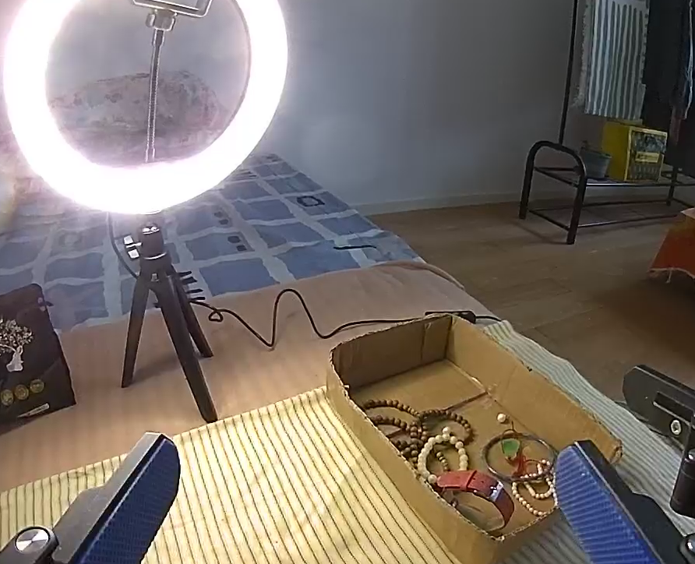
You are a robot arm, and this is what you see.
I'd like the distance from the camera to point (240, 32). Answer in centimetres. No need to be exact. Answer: 38
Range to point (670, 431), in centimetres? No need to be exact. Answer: 14
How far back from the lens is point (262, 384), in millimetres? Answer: 532
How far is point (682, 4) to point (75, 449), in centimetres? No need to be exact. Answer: 261
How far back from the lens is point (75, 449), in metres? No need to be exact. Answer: 0.42
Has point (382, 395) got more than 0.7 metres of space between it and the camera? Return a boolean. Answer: False
